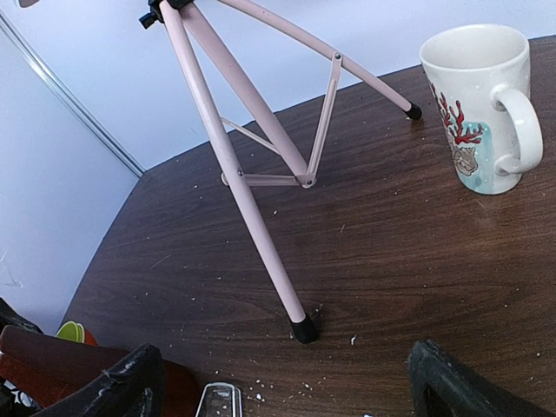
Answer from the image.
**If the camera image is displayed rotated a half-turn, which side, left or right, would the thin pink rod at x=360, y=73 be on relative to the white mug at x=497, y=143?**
Right.

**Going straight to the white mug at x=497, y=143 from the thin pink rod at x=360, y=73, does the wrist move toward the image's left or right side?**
Right.

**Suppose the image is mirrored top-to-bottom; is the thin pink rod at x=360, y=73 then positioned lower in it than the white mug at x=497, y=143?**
Yes.

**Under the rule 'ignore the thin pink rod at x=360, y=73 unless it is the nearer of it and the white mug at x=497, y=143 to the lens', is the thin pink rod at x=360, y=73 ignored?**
Yes.

